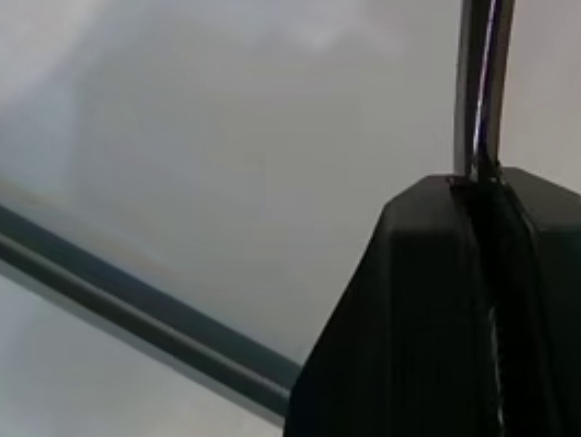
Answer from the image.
I want to know how far the surface at (187, 330) is from the surface at (60, 12). (in centimeters) Answer in a sentence.
A straight line from the surface at (187, 330) to the surface at (60, 12) would be 31.7 cm long.
distance from the surface at (18, 236) to the surface at (42, 323), in centimeters? Answer in a sentence.
The direct distance between the surface at (18, 236) and the surface at (42, 323) works out to 8.3 cm.
Looking at this photo, what's the depth of the surface at (577, 247), in centimeters? Answer in a sentence.
Relative to the camera, the surface at (577, 247) sits at a depth of 7.5 cm.
Say the depth of the surface at (42, 323). (in centimeters) Answer in a sentence.
The distance between the lens and the surface at (42, 323) is 81.5 cm.
